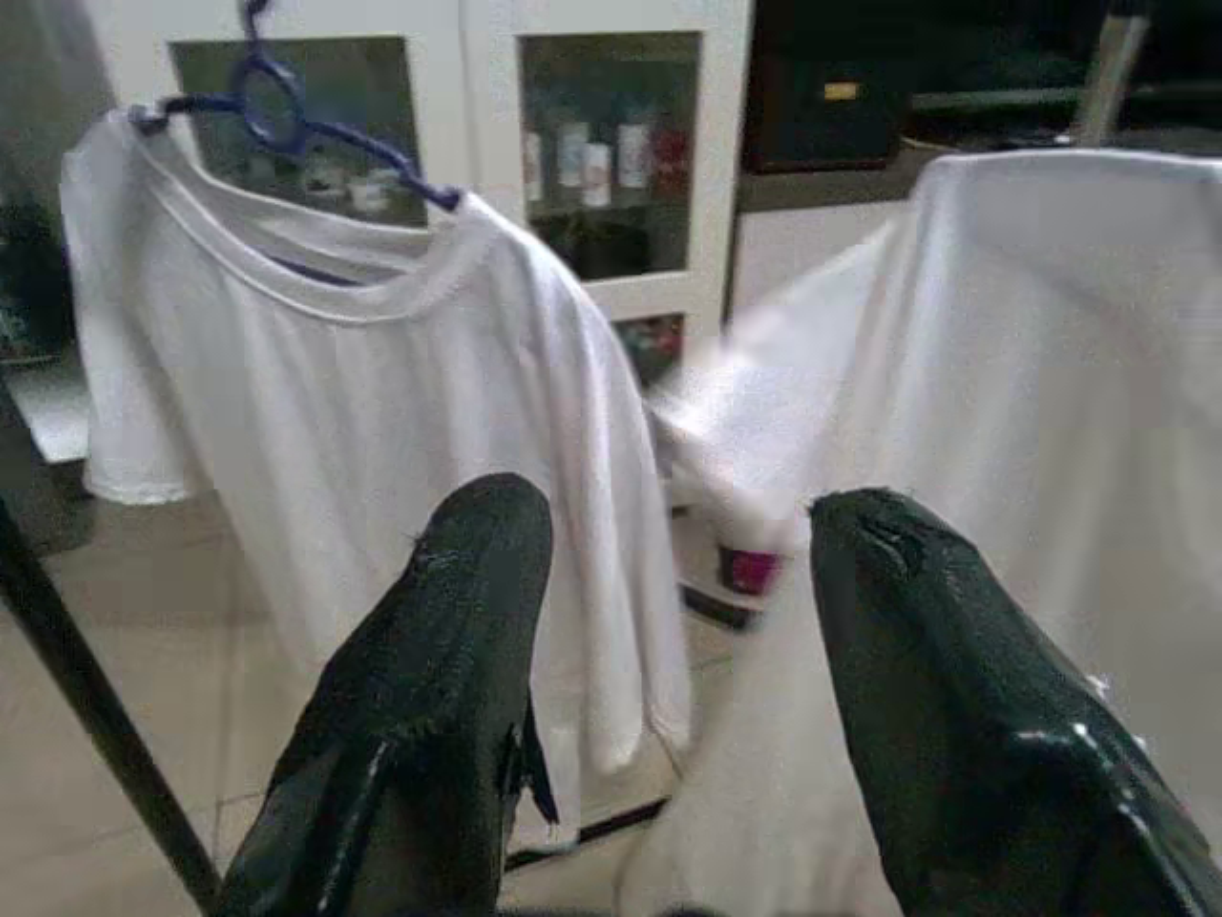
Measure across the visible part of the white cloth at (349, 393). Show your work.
Real span: about 43.5 cm
Edge pixels: (65, 162), (686, 667)
Span in pixels = sqrt((686 - 65)^2 + (667 - 162)^2) = 800 px
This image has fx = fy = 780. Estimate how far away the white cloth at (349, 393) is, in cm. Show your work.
Depth = focal length * real span / span in pixels = 780 * 43.5 / 800 = 42.4 cm
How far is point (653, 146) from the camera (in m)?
1.030
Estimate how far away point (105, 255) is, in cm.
42.9
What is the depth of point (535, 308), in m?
0.379
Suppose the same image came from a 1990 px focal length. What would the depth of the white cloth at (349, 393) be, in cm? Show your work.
Depth = focal length * real span / span in pixels = 1990 * 43.5 / 800 = 108.2 cm
